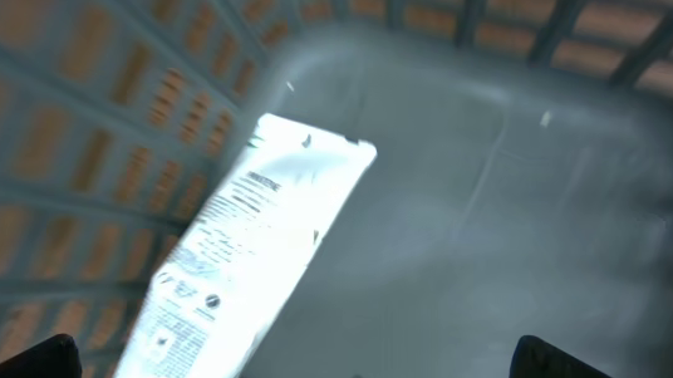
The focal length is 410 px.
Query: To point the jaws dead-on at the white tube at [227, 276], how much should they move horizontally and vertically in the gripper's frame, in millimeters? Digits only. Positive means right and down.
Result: -29, 41
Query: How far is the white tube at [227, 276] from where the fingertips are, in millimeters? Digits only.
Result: 106
